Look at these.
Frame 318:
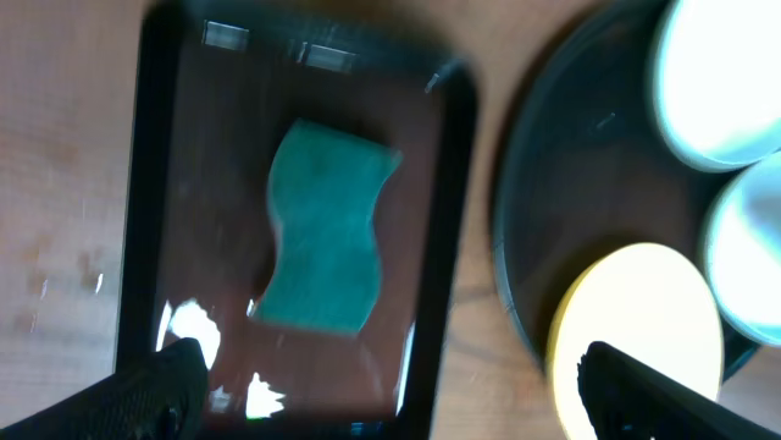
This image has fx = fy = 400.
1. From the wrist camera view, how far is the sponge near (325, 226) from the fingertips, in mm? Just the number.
150
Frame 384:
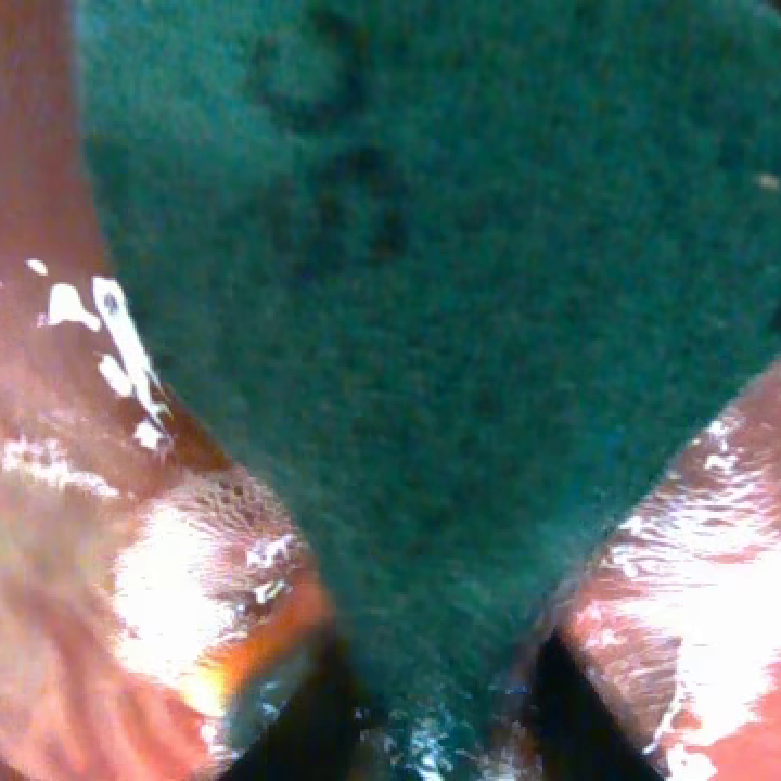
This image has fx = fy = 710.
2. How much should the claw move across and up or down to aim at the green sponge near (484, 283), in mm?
right 5 / up 49
